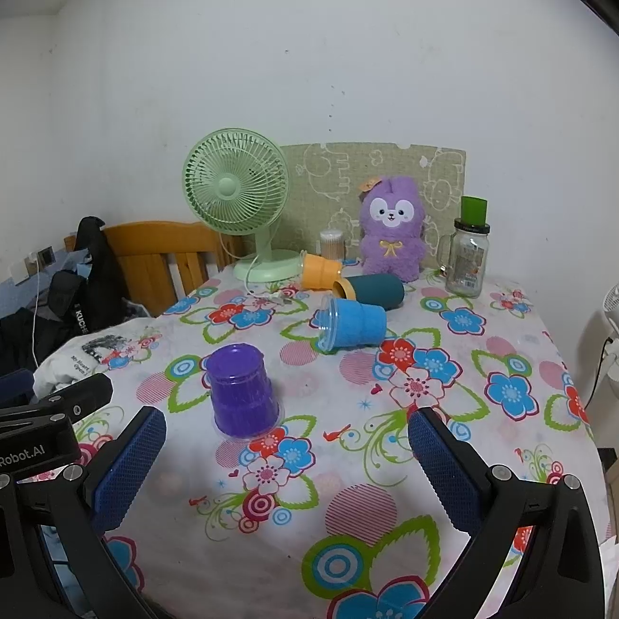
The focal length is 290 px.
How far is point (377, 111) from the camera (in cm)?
49.0
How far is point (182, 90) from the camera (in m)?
0.60
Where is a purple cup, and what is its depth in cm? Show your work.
Location: (244, 404)
Endpoints: (235, 343), (250, 437)
Apparent span = √((250 - 235)² + (437 - 343)²) = 95 px
True span ≈ 9.4 cm
Distance from the camera = focal length × true span / apparent span = 290 × 9.4 / 95 = 28.7 cm
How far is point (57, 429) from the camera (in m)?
0.08
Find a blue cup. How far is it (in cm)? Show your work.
Location: (348, 323)
Endpoints: (350, 300), (352, 347)
Apparent span = √((352 - 350)² + (347 - 300)²) = 47 px
True span ≈ 5.9 cm
Distance from the camera = focal length × true span / apparent span = 290 × 5.9 / 47 = 36.4 cm
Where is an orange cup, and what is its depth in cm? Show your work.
Location: (318, 272)
Endpoints: (302, 269), (340, 275)
Apparent span = √((340 - 302)² + (275 - 269)²) = 38 px
True span ≈ 7.2 cm
Distance from the camera = focal length × true span / apparent span = 290 × 7.2 / 38 = 54.9 cm
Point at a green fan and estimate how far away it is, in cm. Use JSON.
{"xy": [234, 173], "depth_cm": 47.5}
